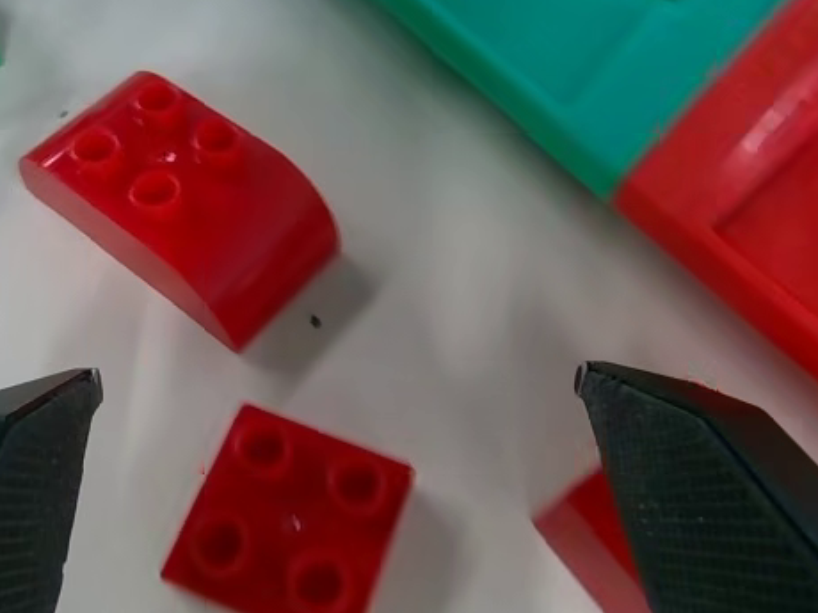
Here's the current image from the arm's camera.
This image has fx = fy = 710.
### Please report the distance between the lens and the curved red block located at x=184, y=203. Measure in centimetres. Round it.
about 13 cm

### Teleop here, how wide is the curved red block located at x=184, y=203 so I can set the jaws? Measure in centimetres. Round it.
about 3 cm

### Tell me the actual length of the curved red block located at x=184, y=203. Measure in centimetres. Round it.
about 6 cm

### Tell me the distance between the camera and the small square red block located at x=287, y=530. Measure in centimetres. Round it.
about 11 cm

